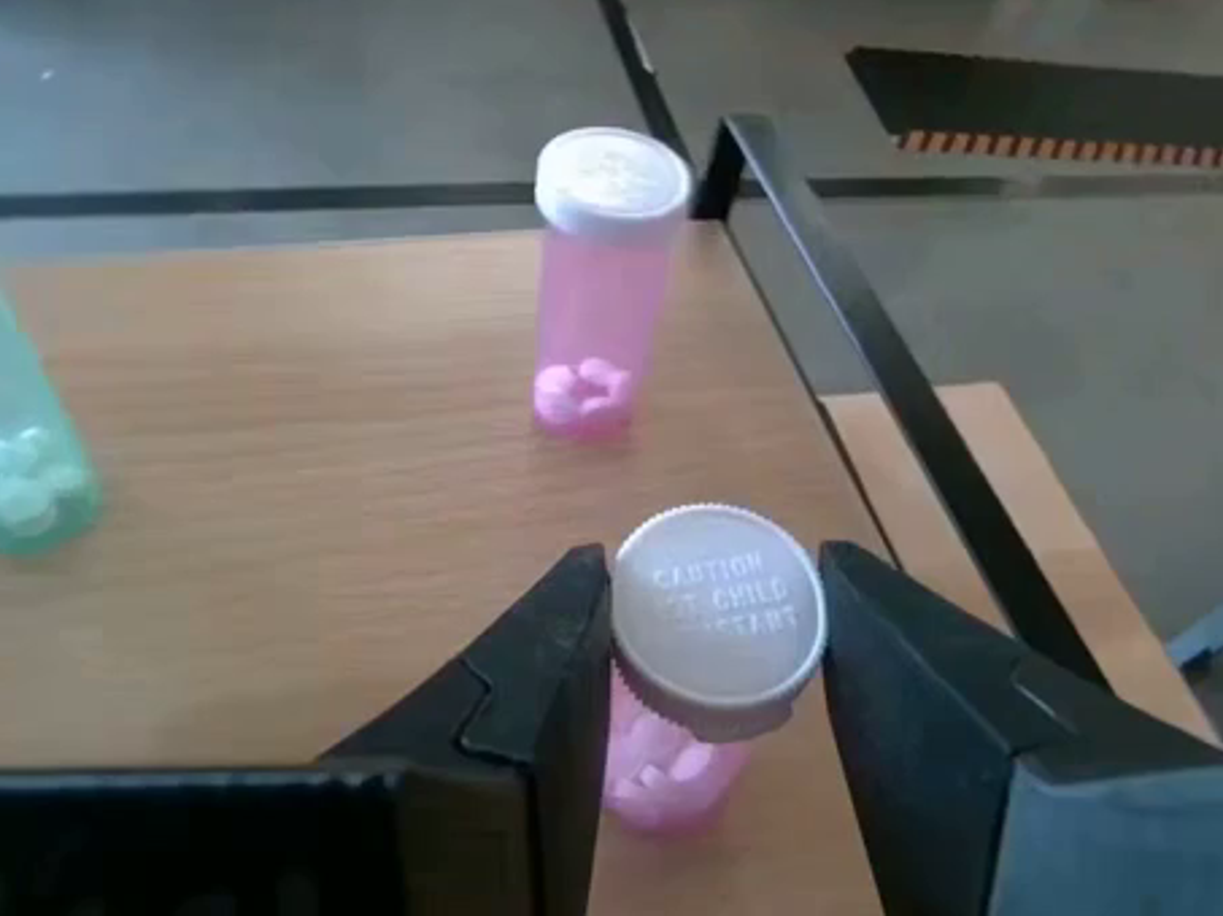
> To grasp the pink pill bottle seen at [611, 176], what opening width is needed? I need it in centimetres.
2.4
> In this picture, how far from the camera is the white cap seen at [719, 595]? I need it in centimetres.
9.9
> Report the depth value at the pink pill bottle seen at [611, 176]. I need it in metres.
0.151
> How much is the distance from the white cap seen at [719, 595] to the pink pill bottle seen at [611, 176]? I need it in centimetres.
8.2
